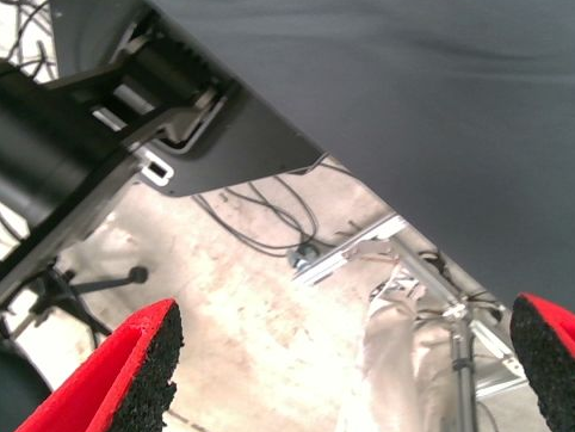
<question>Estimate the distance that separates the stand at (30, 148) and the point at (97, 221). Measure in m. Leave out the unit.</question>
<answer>0.105</answer>
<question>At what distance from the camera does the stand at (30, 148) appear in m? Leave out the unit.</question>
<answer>0.440</answer>
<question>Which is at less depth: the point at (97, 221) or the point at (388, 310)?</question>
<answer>point at (97, 221)</answer>
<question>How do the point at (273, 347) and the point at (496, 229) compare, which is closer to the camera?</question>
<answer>point at (496, 229)</answer>
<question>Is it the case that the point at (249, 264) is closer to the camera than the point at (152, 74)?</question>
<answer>no</answer>
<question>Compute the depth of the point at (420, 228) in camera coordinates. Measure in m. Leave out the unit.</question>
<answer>0.221</answer>
